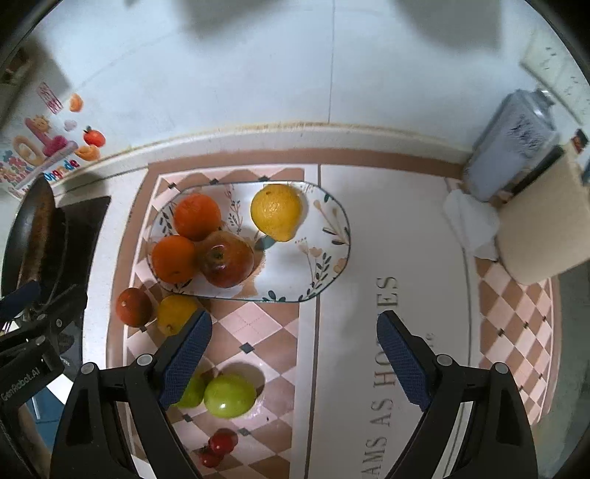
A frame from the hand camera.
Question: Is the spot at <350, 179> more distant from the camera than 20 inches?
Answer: No.

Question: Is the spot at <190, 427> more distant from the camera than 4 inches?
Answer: Yes.

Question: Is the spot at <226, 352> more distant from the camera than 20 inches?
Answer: No.

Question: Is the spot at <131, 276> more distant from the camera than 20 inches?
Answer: No.

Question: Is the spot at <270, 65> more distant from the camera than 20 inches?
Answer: No.

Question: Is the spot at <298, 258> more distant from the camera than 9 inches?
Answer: Yes.

